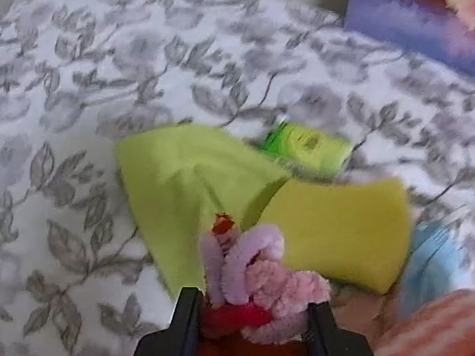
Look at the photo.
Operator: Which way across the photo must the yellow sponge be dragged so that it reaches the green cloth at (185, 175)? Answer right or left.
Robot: Left
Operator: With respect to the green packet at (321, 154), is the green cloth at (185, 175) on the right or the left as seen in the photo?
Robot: Left
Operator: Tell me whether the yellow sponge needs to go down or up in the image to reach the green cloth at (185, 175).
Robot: Up
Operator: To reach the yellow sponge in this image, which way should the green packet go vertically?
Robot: Down
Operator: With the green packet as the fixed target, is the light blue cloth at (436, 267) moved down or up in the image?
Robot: Up
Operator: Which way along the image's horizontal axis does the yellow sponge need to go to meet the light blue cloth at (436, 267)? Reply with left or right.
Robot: Right
